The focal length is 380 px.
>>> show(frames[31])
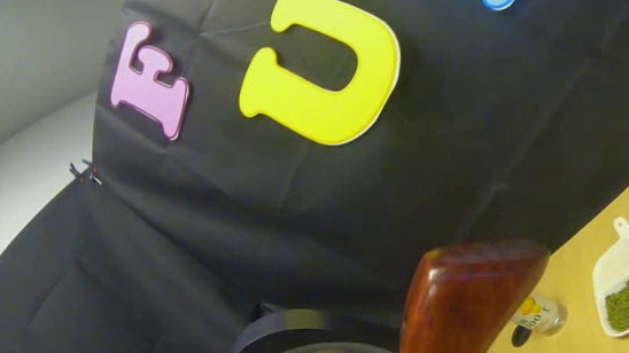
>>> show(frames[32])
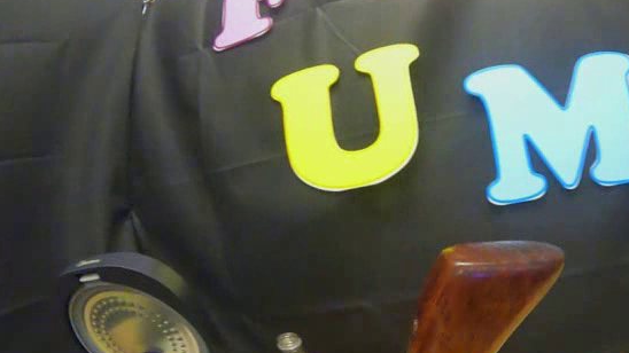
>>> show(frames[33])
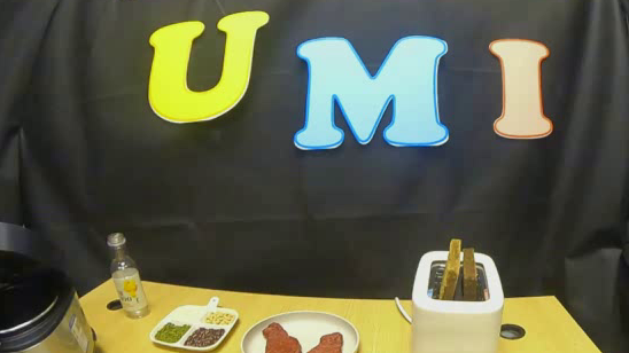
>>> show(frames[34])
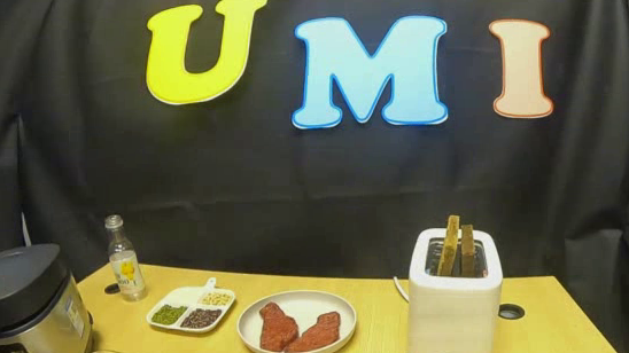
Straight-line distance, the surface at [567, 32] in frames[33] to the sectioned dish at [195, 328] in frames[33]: 46.4 inches.
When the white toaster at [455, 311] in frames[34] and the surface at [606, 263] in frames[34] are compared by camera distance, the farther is the surface at [606, 263] in frames[34].
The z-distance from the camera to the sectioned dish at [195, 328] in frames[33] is 25.5 inches.
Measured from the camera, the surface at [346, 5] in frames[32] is 32.6 inches away.
